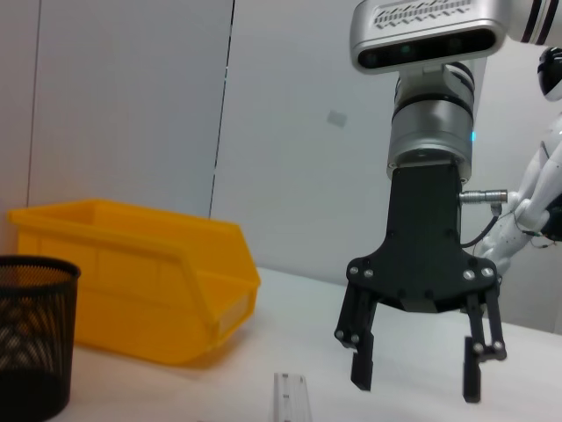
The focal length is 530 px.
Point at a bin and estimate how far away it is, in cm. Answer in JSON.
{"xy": [133, 290], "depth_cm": 49.0}
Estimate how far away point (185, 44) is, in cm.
77.6
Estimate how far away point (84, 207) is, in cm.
61.3
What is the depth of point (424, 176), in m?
0.35
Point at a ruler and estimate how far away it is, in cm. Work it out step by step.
Position in the image: (295, 401)
Edge pixels: (273, 397), (308, 397)
Size in the image = 308 - 273 = 35 px
Physical size ≈ 3.1 cm
Depth = focal length * physical size / size in the image = 530 * 3.1 / 35 = 46.9 cm
